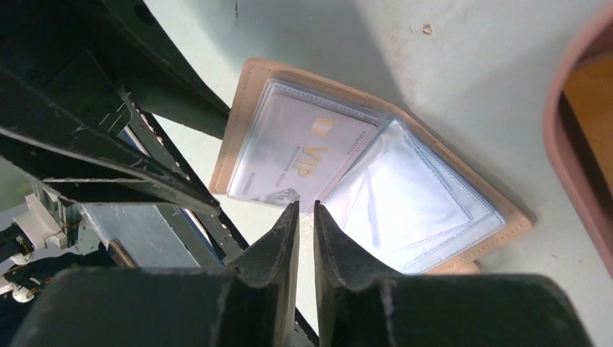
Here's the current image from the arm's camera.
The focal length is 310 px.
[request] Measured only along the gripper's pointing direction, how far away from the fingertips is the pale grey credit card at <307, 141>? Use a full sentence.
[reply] In the gripper's forward direction, the gap from the tips to the pale grey credit card at <307, 141> measures 1.4 inches.
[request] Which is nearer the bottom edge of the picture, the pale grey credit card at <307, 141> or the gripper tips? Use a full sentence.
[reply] The gripper tips are closer to the bottom edge than the pale grey credit card at <307, 141>.
